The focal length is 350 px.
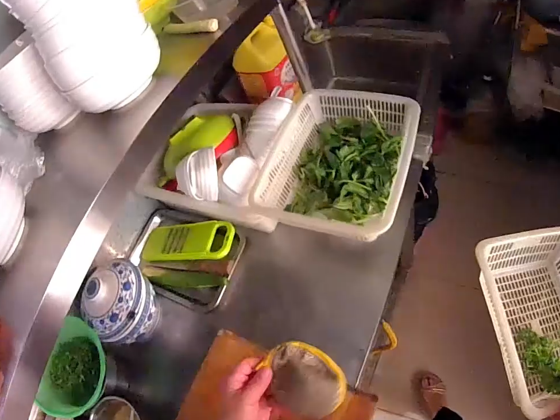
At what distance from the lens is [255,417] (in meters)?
0.393

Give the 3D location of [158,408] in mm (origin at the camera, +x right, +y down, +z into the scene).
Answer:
(-278, 432, 661)

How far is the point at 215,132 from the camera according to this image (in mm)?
846

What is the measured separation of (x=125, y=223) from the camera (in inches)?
34.00

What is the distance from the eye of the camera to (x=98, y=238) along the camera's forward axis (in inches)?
14.97

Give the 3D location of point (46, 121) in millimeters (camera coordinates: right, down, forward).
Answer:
(-407, -164, 505)

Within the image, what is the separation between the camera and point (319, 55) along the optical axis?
130.0 cm

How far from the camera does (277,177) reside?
0.710 metres

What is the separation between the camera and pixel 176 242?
83.7 centimetres

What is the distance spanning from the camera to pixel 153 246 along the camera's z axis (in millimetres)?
870

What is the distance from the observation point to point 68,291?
1.109 ft

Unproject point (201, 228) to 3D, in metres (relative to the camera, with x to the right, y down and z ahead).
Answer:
(-0.186, 0.043, 0.821)
